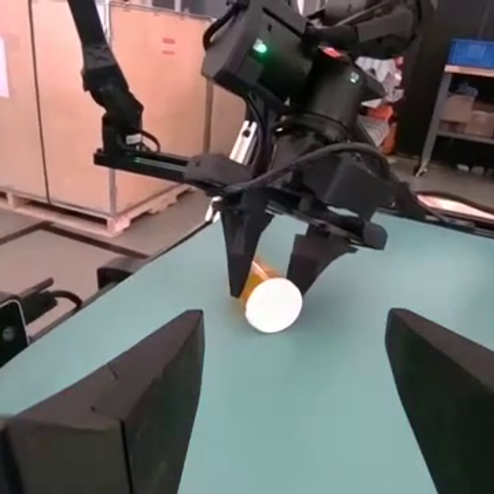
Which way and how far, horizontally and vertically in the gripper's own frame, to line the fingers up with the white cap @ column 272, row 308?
right by 0.4 centimeters, then down by 10.7 centimeters

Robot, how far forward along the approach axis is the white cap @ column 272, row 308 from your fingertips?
about 20.9 centimeters

